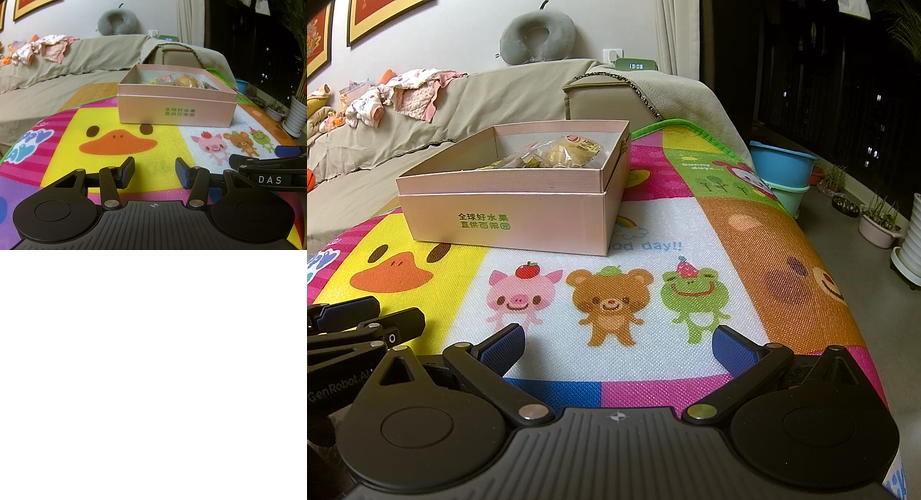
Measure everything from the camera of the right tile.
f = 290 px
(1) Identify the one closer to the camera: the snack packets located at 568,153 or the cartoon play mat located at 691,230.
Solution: The cartoon play mat
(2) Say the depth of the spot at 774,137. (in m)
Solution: 2.599 metres
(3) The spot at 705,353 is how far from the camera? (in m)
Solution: 0.147 metres
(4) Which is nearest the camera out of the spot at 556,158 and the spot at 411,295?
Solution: The spot at 411,295
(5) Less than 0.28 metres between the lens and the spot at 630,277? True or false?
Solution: True
